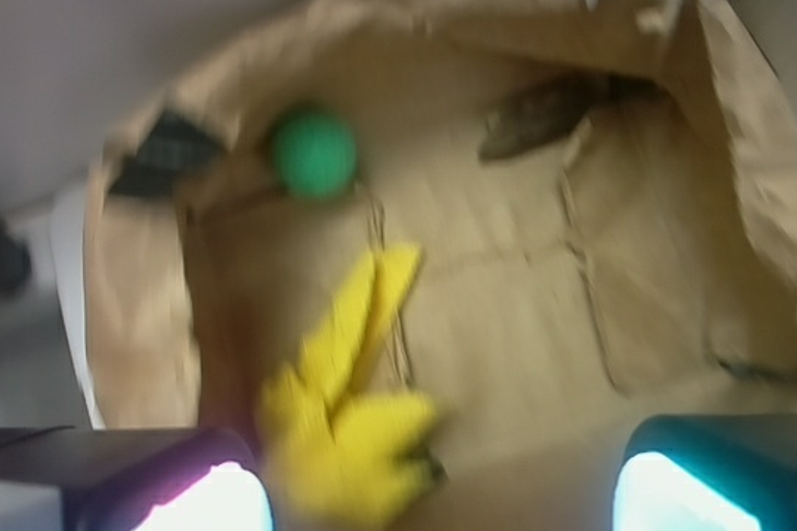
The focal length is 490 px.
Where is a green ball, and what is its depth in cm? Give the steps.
Pixel: (315, 145)
Edges: (314, 110), (314, 197)
Apparent size = 197 - 110 = 87 px
Real size ≈ 3.9 cm
Distance = focal length * real size / apparent size = 490 * 3.9 / 87 = 22.0 cm
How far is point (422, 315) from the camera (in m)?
0.251
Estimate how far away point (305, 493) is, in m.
0.201
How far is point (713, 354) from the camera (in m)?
0.237
